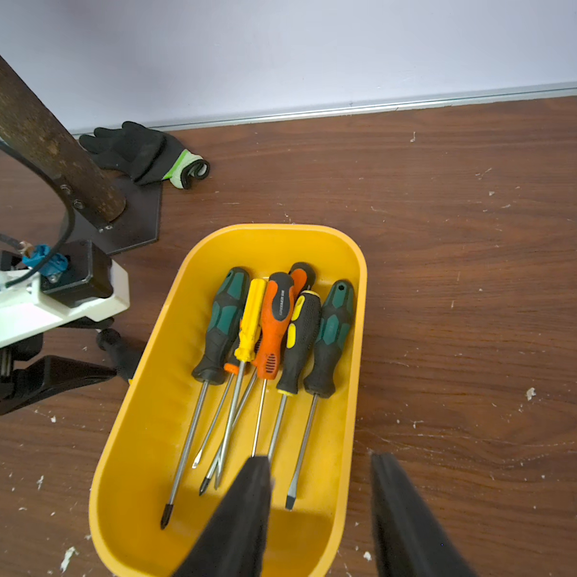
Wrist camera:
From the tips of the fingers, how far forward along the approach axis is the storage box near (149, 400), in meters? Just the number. 0.129
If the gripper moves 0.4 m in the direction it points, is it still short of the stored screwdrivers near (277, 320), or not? No.
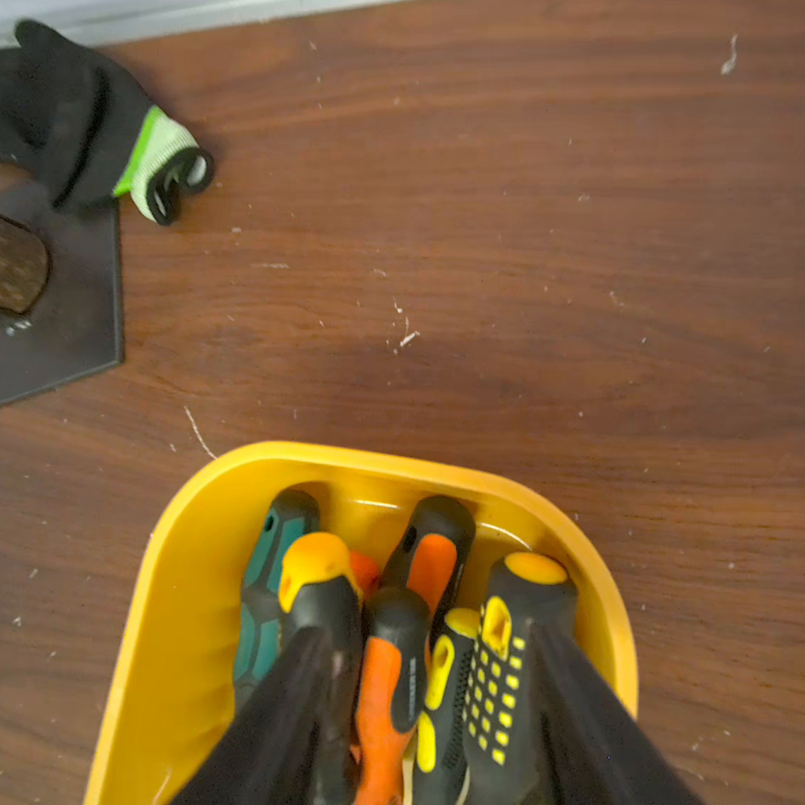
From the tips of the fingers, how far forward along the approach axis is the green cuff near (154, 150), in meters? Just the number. 0.243
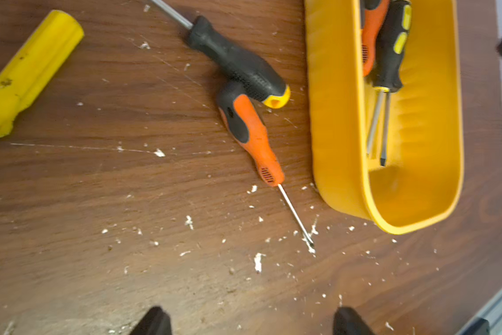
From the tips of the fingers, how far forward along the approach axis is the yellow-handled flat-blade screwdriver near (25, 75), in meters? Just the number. 0.084
